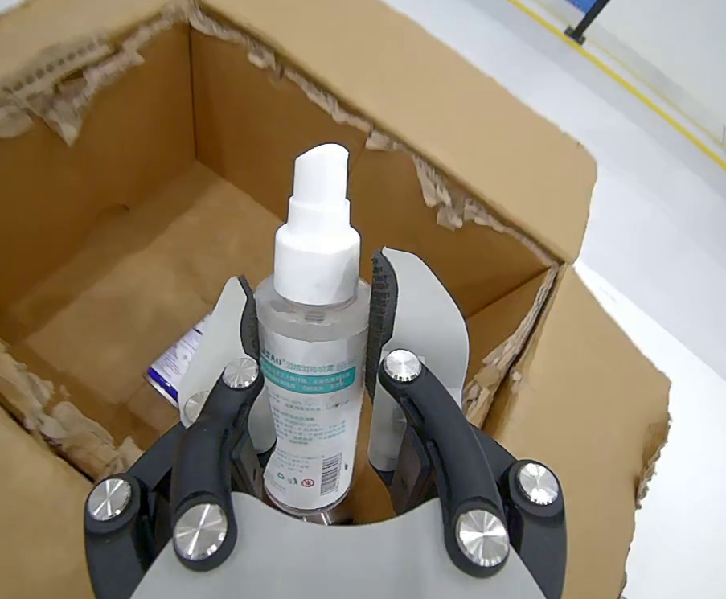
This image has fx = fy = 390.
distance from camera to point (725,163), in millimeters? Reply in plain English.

The camera sees point (725,163) at a depth of 2178 millimeters.

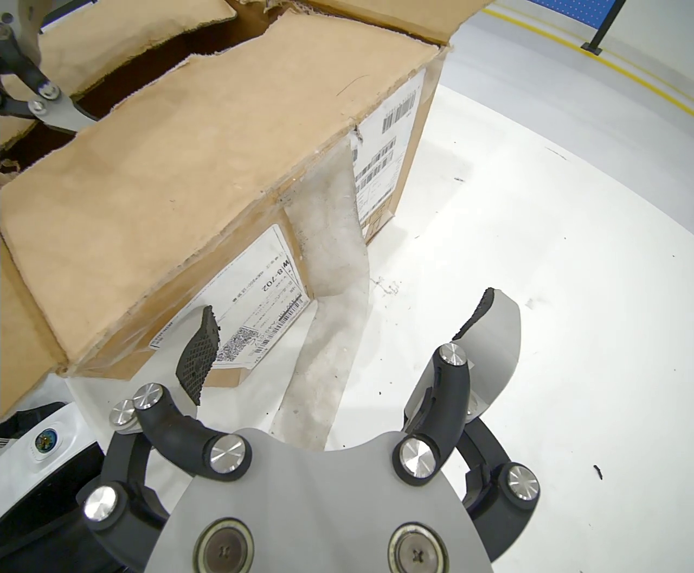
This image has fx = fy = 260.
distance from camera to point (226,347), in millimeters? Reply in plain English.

The camera sees point (226,347) at a depth of 175 millimeters.

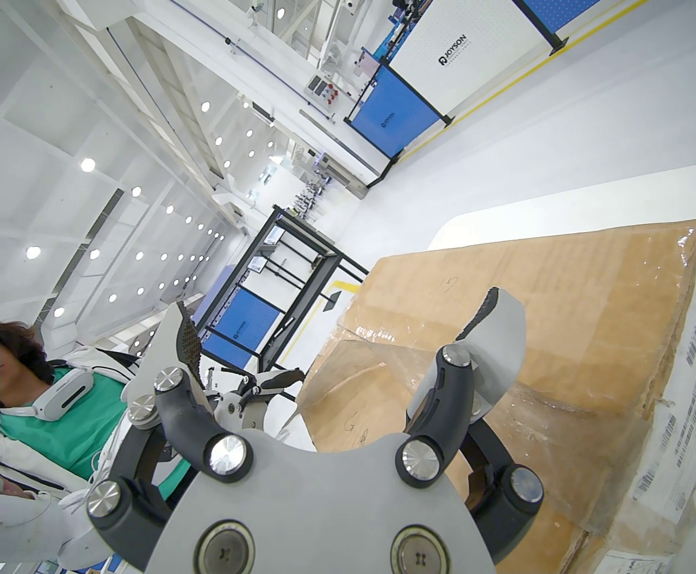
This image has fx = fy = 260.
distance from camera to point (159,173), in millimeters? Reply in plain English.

The camera sees point (159,173) at a depth of 4725 millimeters.

